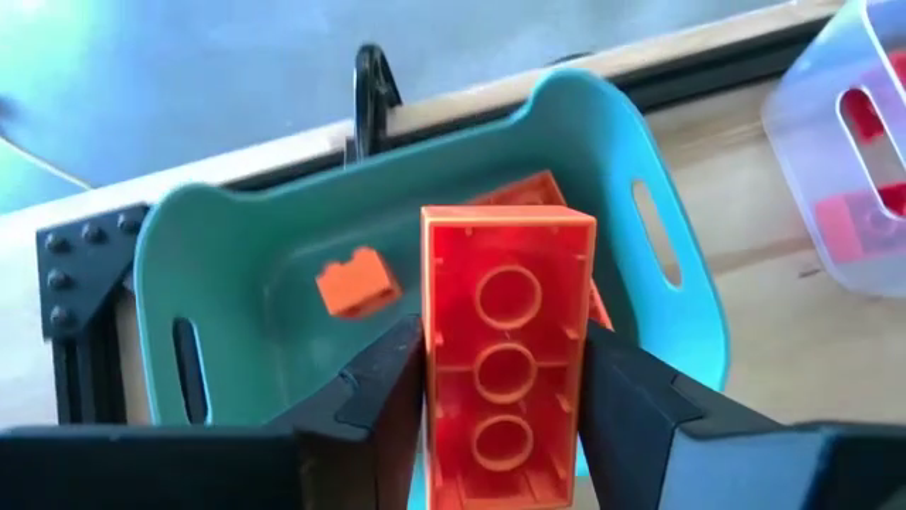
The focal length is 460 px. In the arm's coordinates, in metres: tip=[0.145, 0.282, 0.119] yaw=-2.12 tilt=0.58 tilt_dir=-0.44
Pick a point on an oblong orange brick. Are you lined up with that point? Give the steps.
Oblong orange brick: at (504, 353)
Spot straight below the gripper: (498, 339)
Error right in the picture ≈ 0.001 m
Error up in the picture ≈ -0.004 m
Picture right, in the arm's axes = (cos(yaw), sin(yaw)) = (cos(-2.12), sin(-2.12)) = (-0.522, -0.853)
Picture up, in the arm's axes = (-sin(yaw), cos(yaw)) = (0.853, -0.522)
Move = error right × picture right + error up × picture up = 0.001 × (-0.522, -0.853) + (-0.004) × (0.853, -0.522) = (-0.004, 0.001) m
Goal = tip + move = (0.145, 0.282) + (-0.004, 0.001) = (0.141, 0.283) m
Distance to move = √((-0.004)² + 0.001²) = 0.004 m
Lined up (within 0.02 m)? 0.004 < 0.02, so yes
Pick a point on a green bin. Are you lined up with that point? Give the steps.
Green bin: at (227, 269)
Spot straight below the gripper: (498, 339)
Error right in the picture ≈ -0.135 m
Error up in the picture ≈ 0.042 m
Picture right, in the arm's axes = (cos(yaw), sin(yaw)) = (cos(-2.12), sin(-2.12)) = (-0.522, -0.853)
Picture up, in the arm's axes = (-sin(yaw), cos(yaw)) = (0.853, -0.522)
Move = error right × picture right + error up × picture up = -0.135 × (-0.522, -0.853) + 0.042 × (0.853, -0.522) = (0.106, 0.093) m
Goal = tip + move = (0.145, 0.282) + (0.106, 0.093) = (0.251, 0.375) m
Distance to move = √(0.106² + 0.093²) = 0.141 m
Lined up (within 0.02 m)? 0.141 ≥ 0.02, so no
